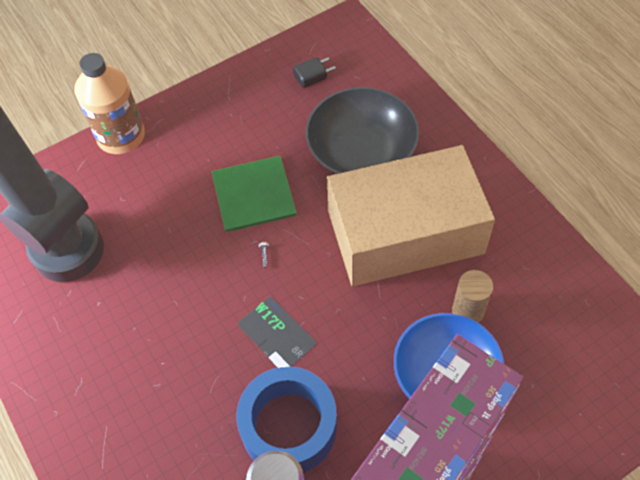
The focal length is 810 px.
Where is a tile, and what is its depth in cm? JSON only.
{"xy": [253, 194], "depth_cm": 106.1}
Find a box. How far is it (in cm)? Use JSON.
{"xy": [409, 215], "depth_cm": 94.9}
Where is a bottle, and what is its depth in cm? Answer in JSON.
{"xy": [108, 105], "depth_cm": 102.5}
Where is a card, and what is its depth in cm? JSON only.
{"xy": [276, 333], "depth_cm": 96.9}
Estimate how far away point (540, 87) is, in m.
1.926
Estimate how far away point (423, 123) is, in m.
1.120
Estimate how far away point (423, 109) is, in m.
1.132
